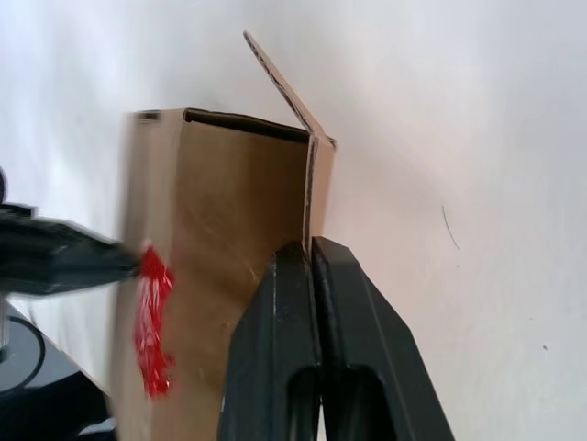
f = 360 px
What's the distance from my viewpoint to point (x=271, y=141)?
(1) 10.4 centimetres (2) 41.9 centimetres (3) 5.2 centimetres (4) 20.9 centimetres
(1) 10.4 centimetres

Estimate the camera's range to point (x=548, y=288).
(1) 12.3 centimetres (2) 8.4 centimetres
(1) 12.3 centimetres

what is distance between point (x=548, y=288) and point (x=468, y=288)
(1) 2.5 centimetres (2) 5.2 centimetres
(1) 2.5 centimetres

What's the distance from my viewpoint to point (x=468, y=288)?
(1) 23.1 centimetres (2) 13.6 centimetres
(2) 13.6 centimetres

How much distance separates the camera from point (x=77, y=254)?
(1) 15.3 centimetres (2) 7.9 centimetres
(1) 15.3 centimetres

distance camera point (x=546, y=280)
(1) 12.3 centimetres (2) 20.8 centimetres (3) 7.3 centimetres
(1) 12.3 centimetres

